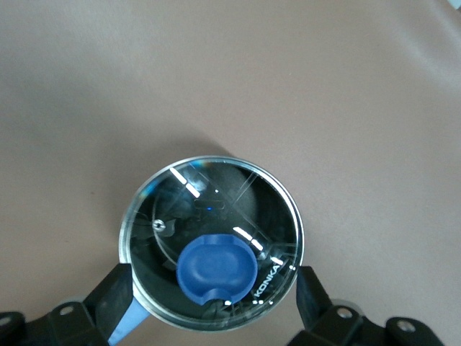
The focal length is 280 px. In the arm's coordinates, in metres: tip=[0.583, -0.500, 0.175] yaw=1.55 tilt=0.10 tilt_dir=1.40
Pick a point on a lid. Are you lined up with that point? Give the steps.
Lid: at (212, 243)
Spot straight below the gripper: (212, 250)
Gap right in the picture ≈ -0.001 m
Gap up in the picture ≈ 0.008 m
Picture right, in the arm's axes = (cos(yaw), sin(yaw)) = (cos(1.55), sin(1.55)) = (0.021, 1.000)
Picture up, in the arm's axes = (-sin(yaw), cos(yaw)) = (-1.000, 0.021)
Move = gap right × picture right + gap up × picture up = -0.001 × (0.021, 1.000) + 0.008 × (-1.000, 0.021) = (-0.008, -0.001) m
New position = tip + move = (0.583, -0.500) + (-0.008, -0.001) = (0.575, -0.501) m
Length of the move = √((-0.008)² + (-0.001)²) = 0.008 m
Lined up (within 0.02 m)? 0.008 < 0.02, so yes
